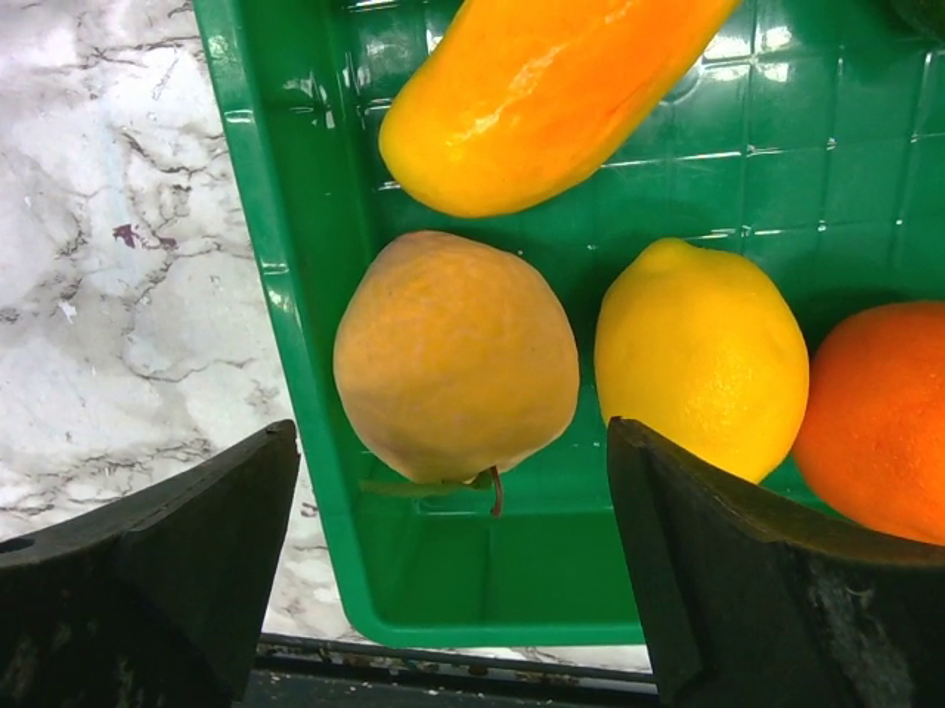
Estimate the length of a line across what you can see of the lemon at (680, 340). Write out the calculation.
Real size ≈ 6.5 cm
Edge pixels: (601, 308), (807, 394)
Size in pixels = √((807 − 601)² + (394 − 308)²) = 223 px
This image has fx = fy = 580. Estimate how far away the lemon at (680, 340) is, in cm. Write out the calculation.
Distance = focal length × real size ÷ size in pixels = 580 × 6.5 ÷ 223 = 16.9 cm
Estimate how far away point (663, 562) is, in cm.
10.6
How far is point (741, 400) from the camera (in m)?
0.161
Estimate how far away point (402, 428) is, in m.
0.156
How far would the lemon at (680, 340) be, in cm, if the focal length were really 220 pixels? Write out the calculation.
Distance = focal length × real size ÷ size in pixels = 220 × 6.5 ÷ 223 = 6.4 cm
